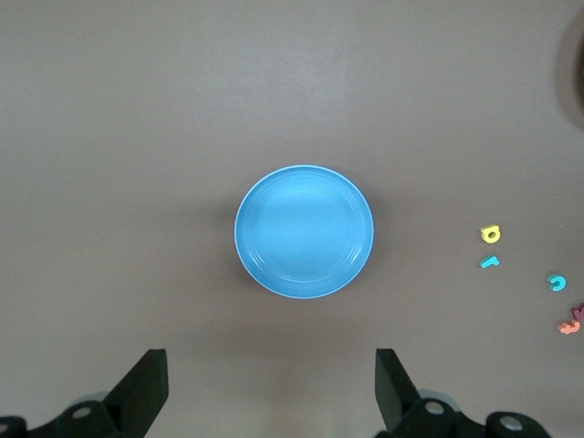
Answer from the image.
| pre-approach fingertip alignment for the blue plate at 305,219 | right: 0.025 meters and up: 0.036 meters |
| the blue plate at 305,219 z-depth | 0.518 meters |
